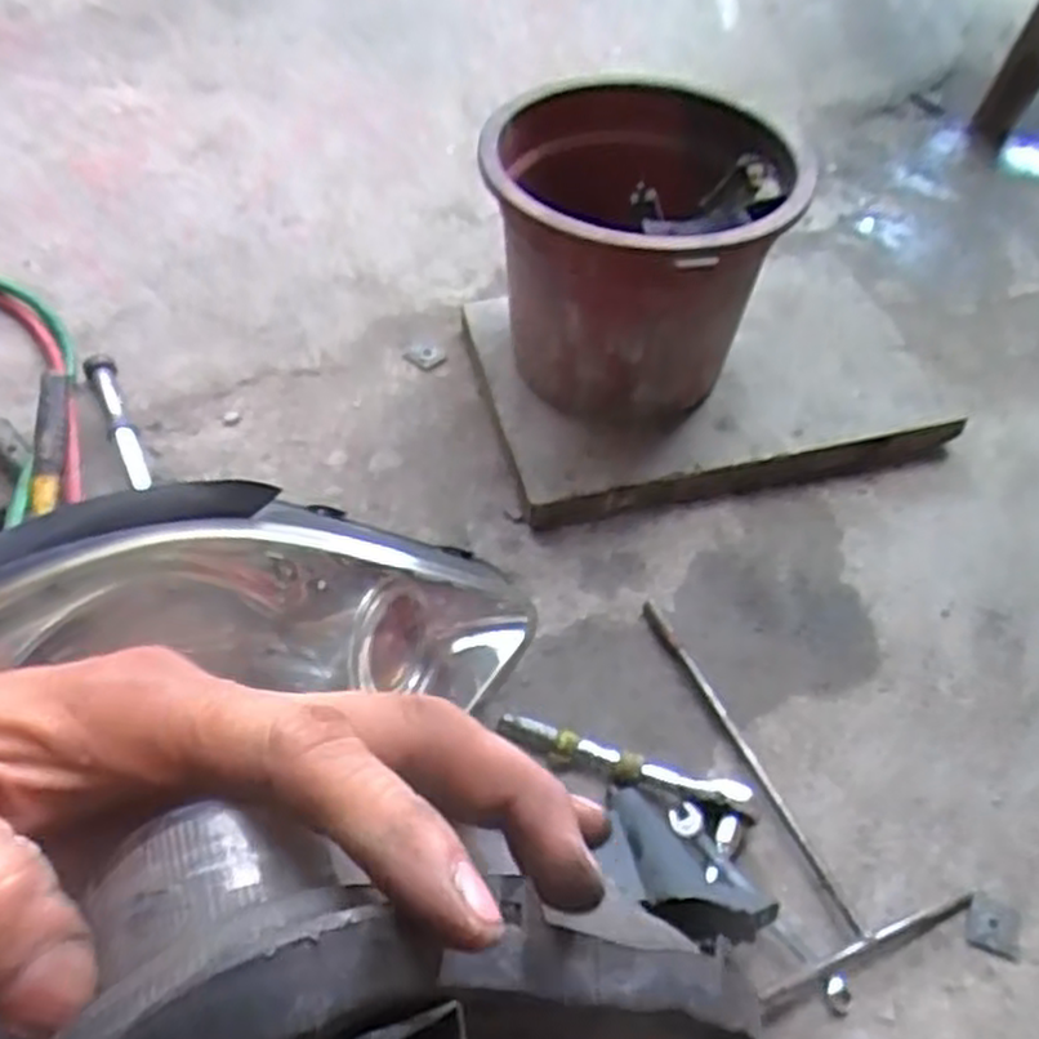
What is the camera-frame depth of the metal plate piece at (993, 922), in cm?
62.9
